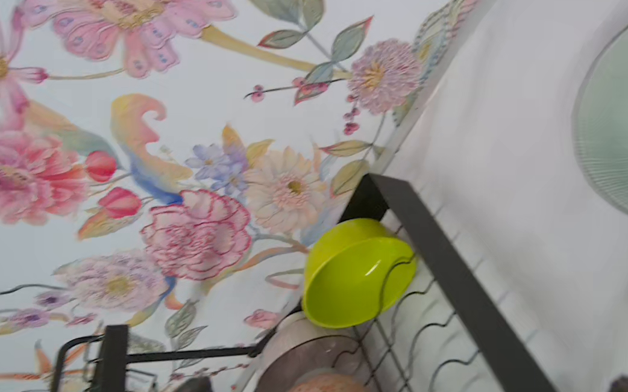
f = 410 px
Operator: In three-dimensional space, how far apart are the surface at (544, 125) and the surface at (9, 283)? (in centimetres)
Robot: About 60.4 centimetres, straight-line.
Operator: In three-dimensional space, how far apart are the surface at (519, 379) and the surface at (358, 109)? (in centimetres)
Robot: About 33.5 centimetres, straight-line.
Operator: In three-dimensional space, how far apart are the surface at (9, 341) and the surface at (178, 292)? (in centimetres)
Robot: About 19.5 centimetres, straight-line.
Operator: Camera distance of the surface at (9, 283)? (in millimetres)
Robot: It's about 560 millimetres away.
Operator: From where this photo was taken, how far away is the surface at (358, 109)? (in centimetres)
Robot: Depth: 49.0 centimetres.
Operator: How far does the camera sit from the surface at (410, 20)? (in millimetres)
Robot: Roughly 426 millimetres.
